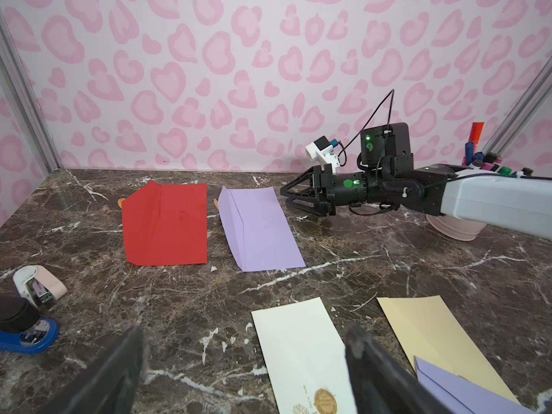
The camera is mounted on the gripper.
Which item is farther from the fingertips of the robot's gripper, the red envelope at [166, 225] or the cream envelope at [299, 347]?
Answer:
the red envelope
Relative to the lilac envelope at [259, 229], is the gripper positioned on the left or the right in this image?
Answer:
left
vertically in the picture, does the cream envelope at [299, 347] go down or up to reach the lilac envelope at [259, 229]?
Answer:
up
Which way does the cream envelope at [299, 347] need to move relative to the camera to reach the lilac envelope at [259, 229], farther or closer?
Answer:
farther
